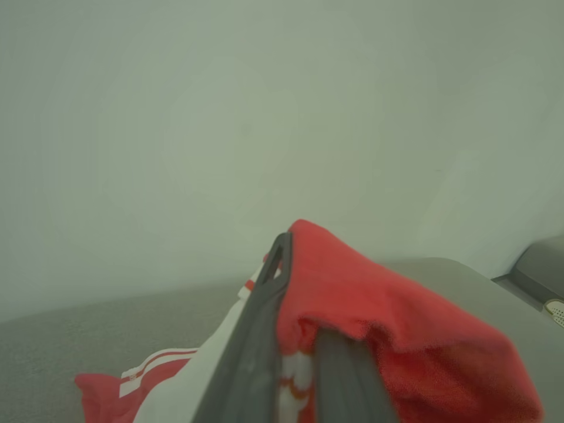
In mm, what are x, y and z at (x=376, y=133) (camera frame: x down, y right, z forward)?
(-128, 153, 461)

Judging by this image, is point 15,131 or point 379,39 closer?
point 15,131

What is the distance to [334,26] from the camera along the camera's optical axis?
36.4 cm

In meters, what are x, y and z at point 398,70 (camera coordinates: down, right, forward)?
(-0.214, 0.176, 0.432)

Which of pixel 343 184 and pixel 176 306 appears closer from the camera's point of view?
pixel 176 306

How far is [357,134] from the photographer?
1.467 feet

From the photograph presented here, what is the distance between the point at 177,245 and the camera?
16.07 inches

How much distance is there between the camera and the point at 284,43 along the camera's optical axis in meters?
0.35

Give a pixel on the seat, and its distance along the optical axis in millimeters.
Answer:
[22, 352], 254 millimeters

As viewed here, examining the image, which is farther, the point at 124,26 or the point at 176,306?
the point at 176,306

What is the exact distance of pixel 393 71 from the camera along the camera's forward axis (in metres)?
0.43

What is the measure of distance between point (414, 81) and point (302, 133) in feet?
0.70

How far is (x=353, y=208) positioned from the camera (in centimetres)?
51.5

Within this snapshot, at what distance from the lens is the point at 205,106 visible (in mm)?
348

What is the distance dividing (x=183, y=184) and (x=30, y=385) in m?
0.24

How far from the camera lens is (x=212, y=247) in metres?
0.44

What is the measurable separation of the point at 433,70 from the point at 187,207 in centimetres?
44.3

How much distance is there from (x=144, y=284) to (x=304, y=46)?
37.9 cm
